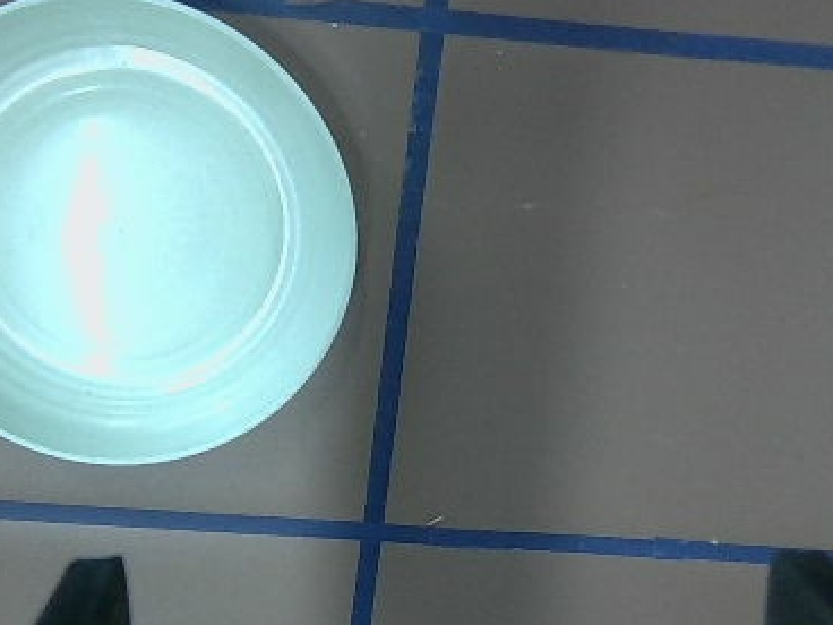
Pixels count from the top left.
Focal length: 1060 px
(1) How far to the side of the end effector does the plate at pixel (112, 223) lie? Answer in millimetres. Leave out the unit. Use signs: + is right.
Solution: -126
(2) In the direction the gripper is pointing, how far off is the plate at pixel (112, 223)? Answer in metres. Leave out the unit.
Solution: 0.295
